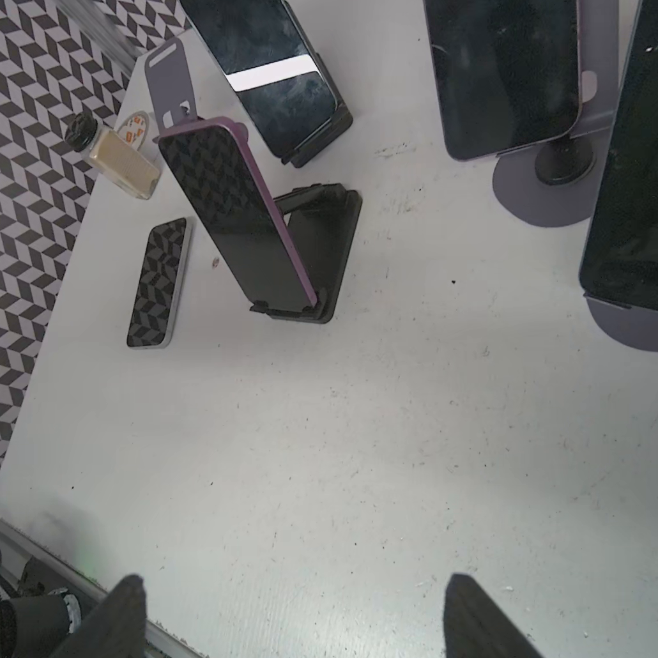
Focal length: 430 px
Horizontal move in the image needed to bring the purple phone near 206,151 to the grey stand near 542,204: right.
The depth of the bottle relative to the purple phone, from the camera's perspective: farther.
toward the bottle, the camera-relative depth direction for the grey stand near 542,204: farther
